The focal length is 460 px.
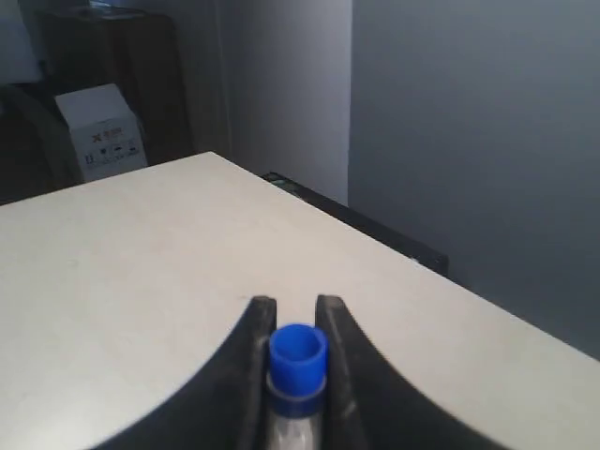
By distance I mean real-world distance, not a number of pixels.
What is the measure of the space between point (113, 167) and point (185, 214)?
0.953m

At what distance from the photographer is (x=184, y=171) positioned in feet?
2.660

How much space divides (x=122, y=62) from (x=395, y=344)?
1448mm

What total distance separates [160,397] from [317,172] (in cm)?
89.0

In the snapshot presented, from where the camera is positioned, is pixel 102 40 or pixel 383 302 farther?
pixel 102 40

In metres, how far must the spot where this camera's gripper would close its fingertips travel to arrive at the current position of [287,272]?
0.419

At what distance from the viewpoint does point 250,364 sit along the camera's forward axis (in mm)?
83

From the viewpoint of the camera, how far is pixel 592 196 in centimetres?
64.7

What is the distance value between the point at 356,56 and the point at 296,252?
53.5 centimetres

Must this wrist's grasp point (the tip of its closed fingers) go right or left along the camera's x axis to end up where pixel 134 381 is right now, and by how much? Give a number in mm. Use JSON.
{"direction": "left", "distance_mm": 140}

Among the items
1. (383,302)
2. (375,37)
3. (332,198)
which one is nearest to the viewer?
(383,302)

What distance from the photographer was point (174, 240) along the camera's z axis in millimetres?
603

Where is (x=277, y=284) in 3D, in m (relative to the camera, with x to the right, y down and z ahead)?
(-0.024, 0.090, 0.517)

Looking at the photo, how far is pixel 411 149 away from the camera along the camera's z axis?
90.5cm

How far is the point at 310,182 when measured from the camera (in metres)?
1.267

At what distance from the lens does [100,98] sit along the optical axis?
1468 millimetres

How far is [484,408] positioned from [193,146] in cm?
163.8

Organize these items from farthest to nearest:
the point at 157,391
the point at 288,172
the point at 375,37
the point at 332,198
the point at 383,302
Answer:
1. the point at 288,172
2. the point at 332,198
3. the point at 375,37
4. the point at 383,302
5. the point at 157,391

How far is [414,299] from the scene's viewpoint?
0.492 meters

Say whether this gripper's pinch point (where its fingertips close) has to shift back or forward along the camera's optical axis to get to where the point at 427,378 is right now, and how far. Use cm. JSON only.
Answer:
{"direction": "forward", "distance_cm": 27.9}

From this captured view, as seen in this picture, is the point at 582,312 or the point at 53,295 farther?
the point at 582,312

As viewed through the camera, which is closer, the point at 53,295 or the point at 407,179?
the point at 53,295

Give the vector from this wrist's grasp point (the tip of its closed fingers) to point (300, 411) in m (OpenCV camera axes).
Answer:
(0.001, 0.010, -0.027)

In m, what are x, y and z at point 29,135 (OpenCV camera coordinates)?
(-0.941, -0.241, 1.631)

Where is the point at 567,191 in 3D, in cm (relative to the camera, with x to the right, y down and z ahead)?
(38.8, -1.8, 67.4)

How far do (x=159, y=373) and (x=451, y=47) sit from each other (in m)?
0.651

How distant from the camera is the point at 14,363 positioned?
41.8 cm
